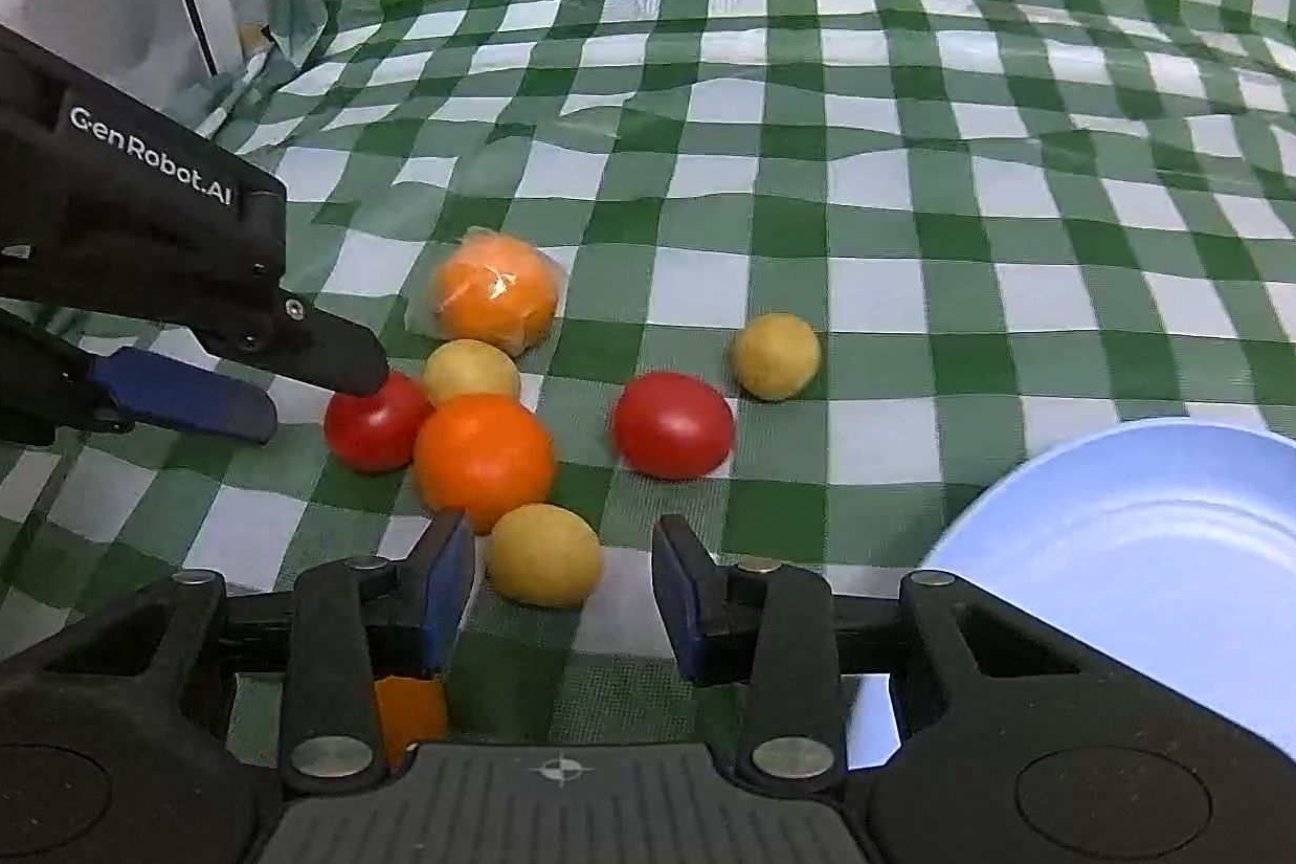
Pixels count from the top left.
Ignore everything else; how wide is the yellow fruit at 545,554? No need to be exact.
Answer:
3 cm.
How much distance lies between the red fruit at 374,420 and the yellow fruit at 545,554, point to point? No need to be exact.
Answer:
7 cm.
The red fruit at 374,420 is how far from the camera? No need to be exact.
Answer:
22 cm.
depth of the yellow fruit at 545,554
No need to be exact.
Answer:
18 cm.
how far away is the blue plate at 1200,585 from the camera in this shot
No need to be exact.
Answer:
15 cm.
